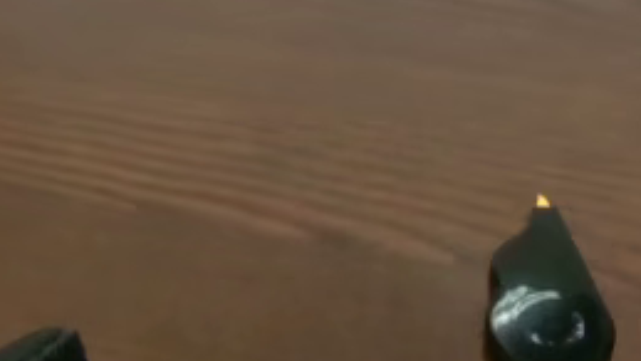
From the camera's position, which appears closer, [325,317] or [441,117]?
[325,317]

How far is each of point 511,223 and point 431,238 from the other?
36 mm

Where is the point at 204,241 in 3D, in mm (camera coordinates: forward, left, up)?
(348, 46, -24)

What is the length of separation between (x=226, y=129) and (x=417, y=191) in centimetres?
10.2

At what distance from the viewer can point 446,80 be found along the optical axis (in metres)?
0.43

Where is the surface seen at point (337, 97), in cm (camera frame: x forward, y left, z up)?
(42.0, -1.0, 4.3)

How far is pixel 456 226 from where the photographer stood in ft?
1.13

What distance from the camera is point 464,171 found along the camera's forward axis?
37.1cm

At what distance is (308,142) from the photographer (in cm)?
39.3

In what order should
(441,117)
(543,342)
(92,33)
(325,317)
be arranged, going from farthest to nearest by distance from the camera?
(92,33) → (441,117) → (325,317) → (543,342)

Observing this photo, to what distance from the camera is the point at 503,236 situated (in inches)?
13.35

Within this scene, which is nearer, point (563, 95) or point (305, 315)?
point (305, 315)

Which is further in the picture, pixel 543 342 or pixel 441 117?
pixel 441 117

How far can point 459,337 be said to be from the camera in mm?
301

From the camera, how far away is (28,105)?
42.6 centimetres

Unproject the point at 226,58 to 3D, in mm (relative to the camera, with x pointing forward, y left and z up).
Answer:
(454, 50, 68)

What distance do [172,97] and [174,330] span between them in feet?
0.49

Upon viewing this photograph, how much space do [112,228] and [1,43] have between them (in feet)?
0.57

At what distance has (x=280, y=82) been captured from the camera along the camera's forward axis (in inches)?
17.02

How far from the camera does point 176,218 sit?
0.36 m

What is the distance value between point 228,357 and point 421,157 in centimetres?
13.3

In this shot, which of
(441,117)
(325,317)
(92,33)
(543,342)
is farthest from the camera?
(92,33)

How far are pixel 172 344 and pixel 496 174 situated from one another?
0.16 metres
